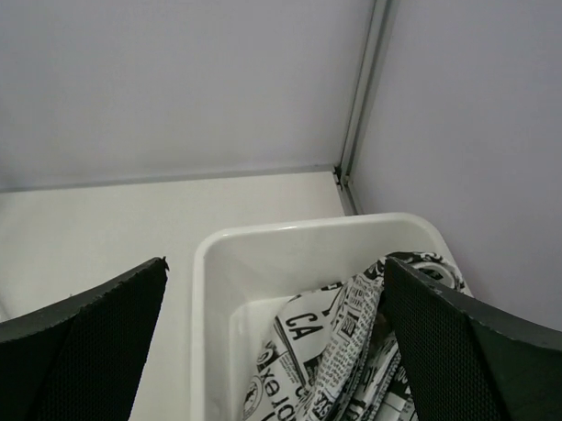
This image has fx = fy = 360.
Q: The spot at (x=60, y=70) and the bin seen at (x=208, y=258): distance?
A: 384 mm
Q: The spot at (x=93, y=76) and the spot at (x=485, y=397): distance?
A: 622 mm
Q: The spot at (x=352, y=130) and the spot at (x=354, y=356): distance?
A: 462 mm
Q: The spot at (x=129, y=257) and the spot at (x=113, y=79): distance?
A: 276 mm
Q: Under 100 mm from the camera, the spot at (x=485, y=397)? Yes or no?
A: yes
Q: Compute the depth of the bin seen at (x=208, y=258) in camera coordinates.
A: 392 mm
Q: I'd like the distance from the camera to the spot at (x=129, y=257).
A: 566 mm
